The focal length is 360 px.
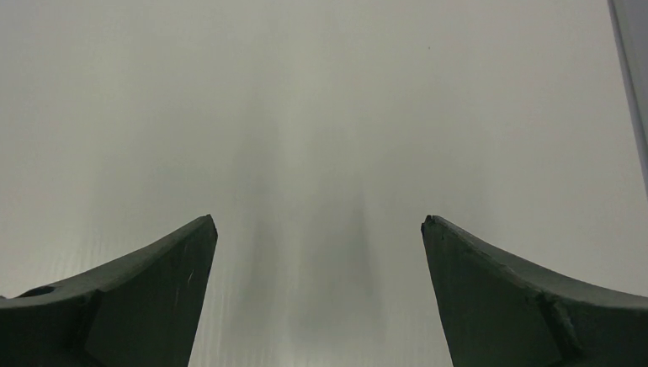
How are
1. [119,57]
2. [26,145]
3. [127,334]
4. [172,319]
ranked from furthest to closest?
[119,57] > [26,145] > [172,319] > [127,334]

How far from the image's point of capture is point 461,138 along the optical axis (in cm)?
25.7

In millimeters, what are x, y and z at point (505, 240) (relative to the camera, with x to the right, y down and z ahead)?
(122, 38, 243)

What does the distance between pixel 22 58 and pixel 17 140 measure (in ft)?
0.167

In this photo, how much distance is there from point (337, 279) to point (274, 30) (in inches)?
6.69

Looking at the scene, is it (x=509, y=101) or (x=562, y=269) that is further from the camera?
(x=509, y=101)

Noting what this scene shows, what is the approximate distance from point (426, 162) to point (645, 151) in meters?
0.204

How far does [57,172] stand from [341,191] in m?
0.160

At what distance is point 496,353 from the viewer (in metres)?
0.088

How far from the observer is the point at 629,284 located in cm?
25.5

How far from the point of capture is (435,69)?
0.879 ft

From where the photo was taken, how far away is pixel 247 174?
0.219 metres

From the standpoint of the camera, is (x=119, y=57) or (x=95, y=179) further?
(x=119, y=57)

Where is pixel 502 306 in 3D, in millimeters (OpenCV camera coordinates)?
(42, 29, 84)

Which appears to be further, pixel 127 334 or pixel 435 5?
pixel 435 5

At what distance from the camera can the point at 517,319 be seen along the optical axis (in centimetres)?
7.8

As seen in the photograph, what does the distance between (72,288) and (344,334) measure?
6.31 inches

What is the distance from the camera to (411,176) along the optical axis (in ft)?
0.792

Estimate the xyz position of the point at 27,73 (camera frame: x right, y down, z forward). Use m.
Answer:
(-0.171, -0.063, 0.208)

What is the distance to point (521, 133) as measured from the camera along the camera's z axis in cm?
26.8

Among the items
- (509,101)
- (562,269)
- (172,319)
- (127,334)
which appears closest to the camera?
(127,334)

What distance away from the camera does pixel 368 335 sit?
210mm

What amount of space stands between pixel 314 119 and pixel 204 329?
139 millimetres
